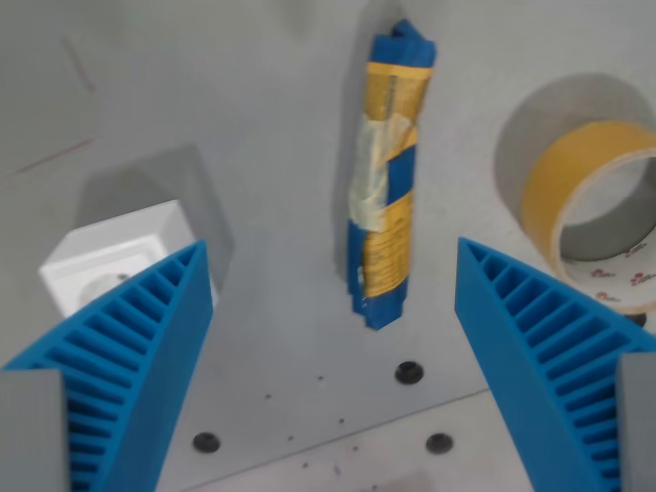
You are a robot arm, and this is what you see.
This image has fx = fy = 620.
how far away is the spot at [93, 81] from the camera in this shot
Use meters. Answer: 0.312 m.
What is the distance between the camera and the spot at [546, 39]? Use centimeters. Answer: 30.7 cm.
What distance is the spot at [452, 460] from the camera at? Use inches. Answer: 16.5 in.
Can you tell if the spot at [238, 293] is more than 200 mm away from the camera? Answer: Yes.
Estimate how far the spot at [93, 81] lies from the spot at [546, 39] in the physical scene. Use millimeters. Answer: 225 mm.
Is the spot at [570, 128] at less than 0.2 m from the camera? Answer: No.
